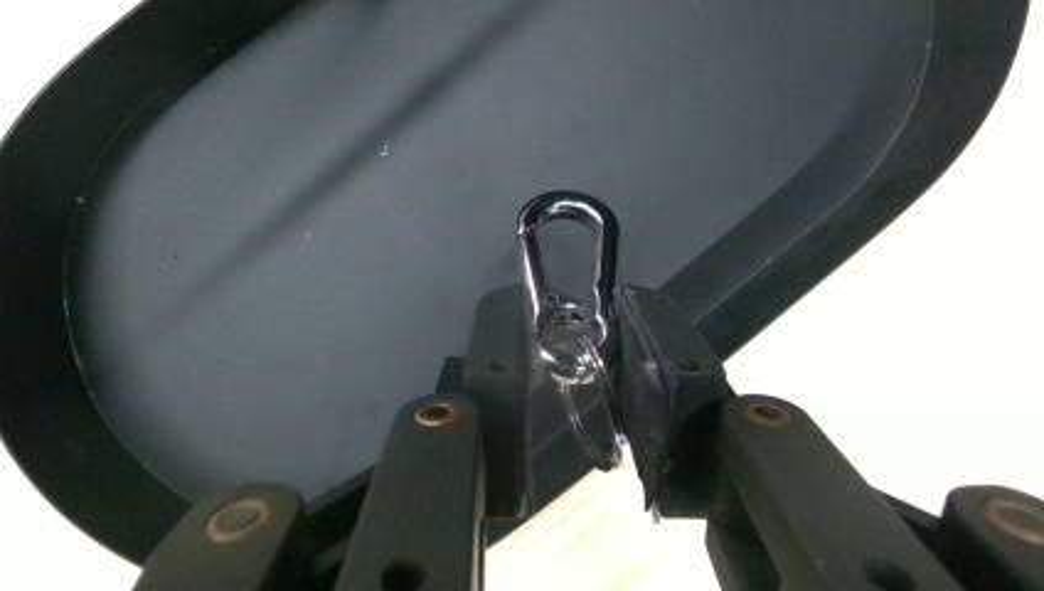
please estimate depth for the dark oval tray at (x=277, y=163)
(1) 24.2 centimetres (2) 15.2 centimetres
(2) 15.2 centimetres

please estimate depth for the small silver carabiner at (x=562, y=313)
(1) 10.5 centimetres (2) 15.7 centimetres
(1) 10.5 centimetres

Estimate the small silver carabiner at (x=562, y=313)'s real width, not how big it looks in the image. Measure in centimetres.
1.8 centimetres

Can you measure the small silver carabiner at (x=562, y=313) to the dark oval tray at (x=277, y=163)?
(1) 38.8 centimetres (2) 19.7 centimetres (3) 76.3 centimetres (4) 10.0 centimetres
(4) 10.0 centimetres

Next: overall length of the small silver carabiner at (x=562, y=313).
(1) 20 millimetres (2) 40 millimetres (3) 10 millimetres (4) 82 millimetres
(2) 40 millimetres

